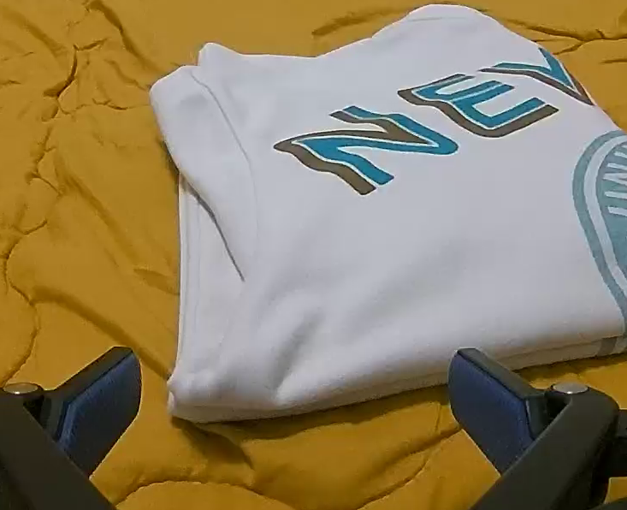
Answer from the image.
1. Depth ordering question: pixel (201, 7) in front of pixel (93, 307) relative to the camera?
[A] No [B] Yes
A
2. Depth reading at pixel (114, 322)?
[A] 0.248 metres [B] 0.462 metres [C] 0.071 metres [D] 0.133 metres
A
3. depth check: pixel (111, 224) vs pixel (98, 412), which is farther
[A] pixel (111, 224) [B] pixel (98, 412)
A
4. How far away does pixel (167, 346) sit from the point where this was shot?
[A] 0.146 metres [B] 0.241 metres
B
